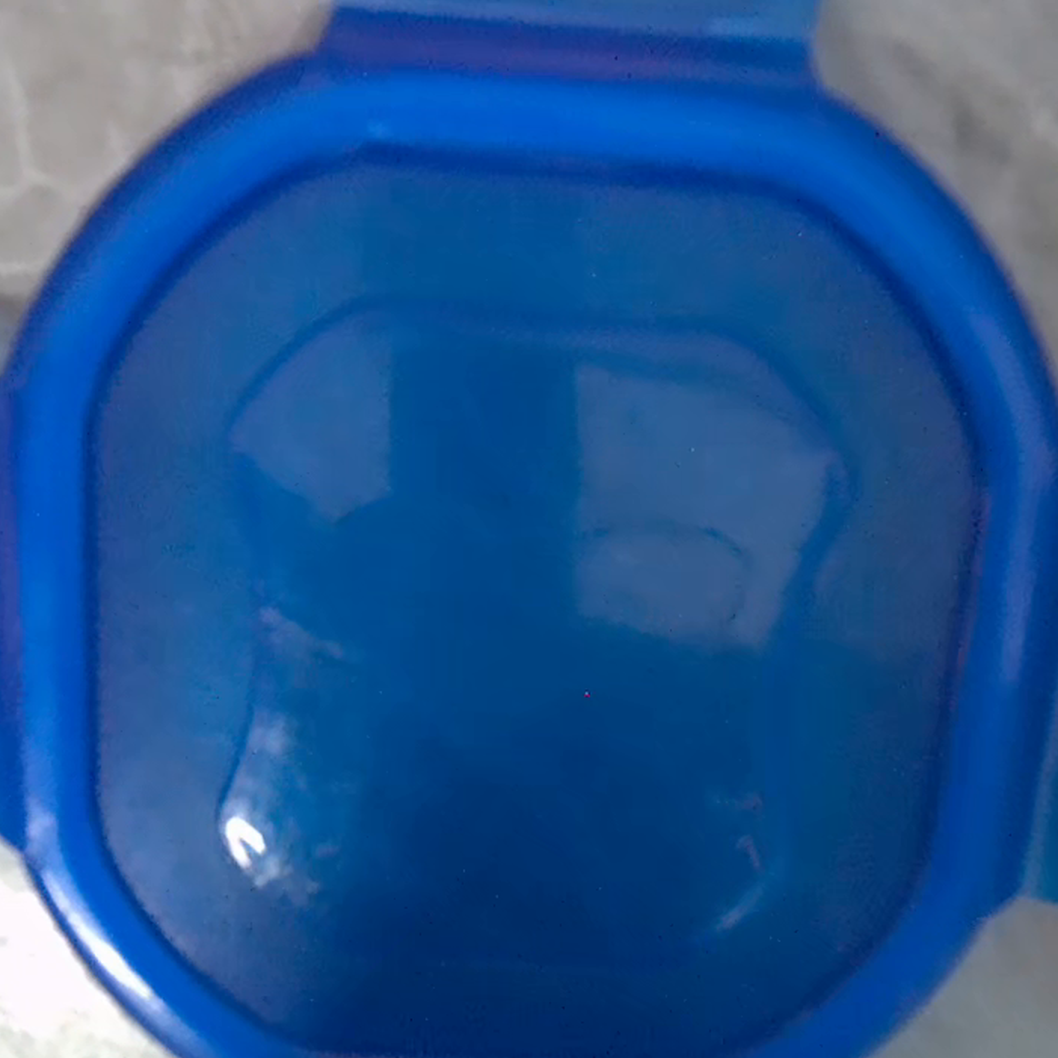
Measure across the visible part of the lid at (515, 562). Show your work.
True size: about 8.9 cm
Edges: (191, 118), (870, 1050)
Size in pixels = sqrt((870 - 191)^2 + (1050 - 118)^2) = 1153 px
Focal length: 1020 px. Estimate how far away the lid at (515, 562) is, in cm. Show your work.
Distance from the camera = focal length * true size / size in pixels = 1020 * 8.9 / 1153 = 7.9 cm
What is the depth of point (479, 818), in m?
0.09
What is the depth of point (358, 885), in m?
0.09
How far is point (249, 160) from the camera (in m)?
0.07
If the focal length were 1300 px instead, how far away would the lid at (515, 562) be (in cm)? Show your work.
Distance from the camera = focal length * true size / size in pixels = 1300 * 8.9 / 1153 = 10.0 cm
